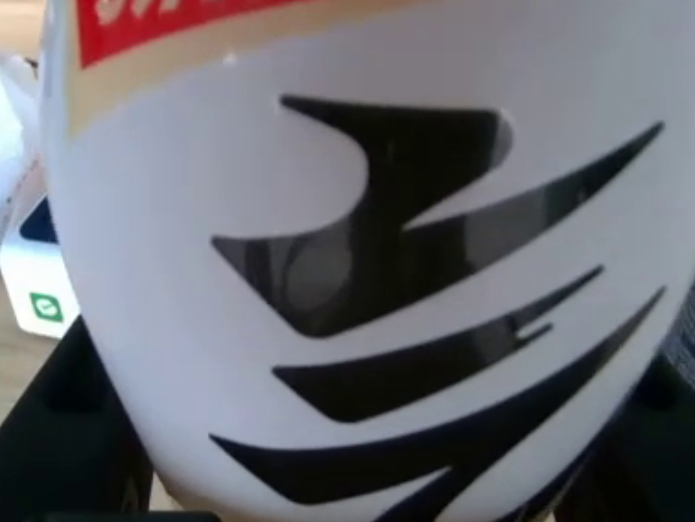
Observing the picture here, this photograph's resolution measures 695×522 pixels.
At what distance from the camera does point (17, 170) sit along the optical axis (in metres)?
0.384

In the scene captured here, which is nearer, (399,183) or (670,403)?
(399,183)

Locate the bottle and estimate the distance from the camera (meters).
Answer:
(389, 235), 0.054 meters

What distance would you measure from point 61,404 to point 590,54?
0.250ft

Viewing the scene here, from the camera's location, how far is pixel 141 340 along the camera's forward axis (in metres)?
0.064

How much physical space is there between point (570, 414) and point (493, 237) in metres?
0.026

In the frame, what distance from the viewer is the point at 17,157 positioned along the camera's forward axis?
0.394 meters

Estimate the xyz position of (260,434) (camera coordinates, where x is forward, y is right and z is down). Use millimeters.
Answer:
(66, -10, 19)

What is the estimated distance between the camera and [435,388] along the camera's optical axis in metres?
0.062

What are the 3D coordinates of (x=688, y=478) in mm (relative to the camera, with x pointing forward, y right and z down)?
(74, 40, 26)

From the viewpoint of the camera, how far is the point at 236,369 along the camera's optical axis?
0.062m

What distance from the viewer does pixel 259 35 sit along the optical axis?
0.158ft

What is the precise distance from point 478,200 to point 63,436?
2.31 inches

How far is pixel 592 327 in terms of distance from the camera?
0.063m

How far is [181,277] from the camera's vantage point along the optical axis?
5.8 centimetres

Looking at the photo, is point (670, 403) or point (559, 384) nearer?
point (559, 384)

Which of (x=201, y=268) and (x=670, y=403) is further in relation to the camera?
(x=670, y=403)
